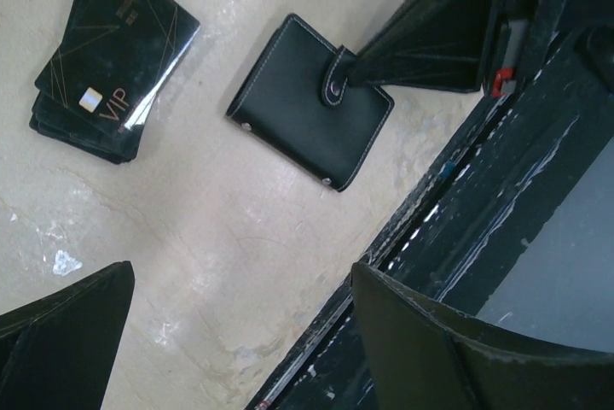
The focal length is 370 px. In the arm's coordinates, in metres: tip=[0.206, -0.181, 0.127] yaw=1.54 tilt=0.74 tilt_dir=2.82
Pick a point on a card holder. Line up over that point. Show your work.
Card holder: at (318, 119)
Spot straight below the gripper: (203, 220)
Gap right in the image ≈ 0.079 m
Gap up in the image ≈ 0.071 m
Image right, in the arm's axes = (cos(yaw), sin(yaw)) = (cos(1.54), sin(1.54)) = (0.031, 1.000)
Image up, in the arm's axes = (-sin(yaw), cos(yaw)) = (-1.000, 0.031)
Move = gap right × image right + gap up × image up = 0.079 × (0.031, 1.000) + 0.071 × (-1.000, 0.031) = (-0.069, 0.081) m
Goal = tip + move = (0.206, -0.181) + (-0.069, 0.081) = (0.137, -0.100) m
Distance to move = √((-0.069)² + 0.081²) = 0.106 m
Lined up already (within 0.02 m)? 0.106 ≥ 0.02, so no
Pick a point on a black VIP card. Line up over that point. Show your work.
Black VIP card: at (127, 38)
Spot straight below the gripper: (203, 220)
Gap right in the image ≈ -0.045 m
Gap up in the image ≈ 0.110 m
Image right, in the arm's axes = (cos(yaw), sin(yaw)) = (cos(1.54), sin(1.54)) = (0.031, 1.000)
Image up, in the arm's axes = (-sin(yaw), cos(yaw)) = (-1.000, 0.031)
Move = gap right × image right + gap up × image up = -0.045 × (0.031, 1.000) + 0.110 × (-1.000, 0.031) = (-0.111, -0.042) m
Goal = tip + move = (0.206, -0.181) + (-0.111, -0.042) = (0.095, -0.223) m
Distance to move = √((-0.111)² + (-0.042)²) = 0.119 m
Lined up already (within 0.02 m)? 0.119 ≥ 0.02, so no
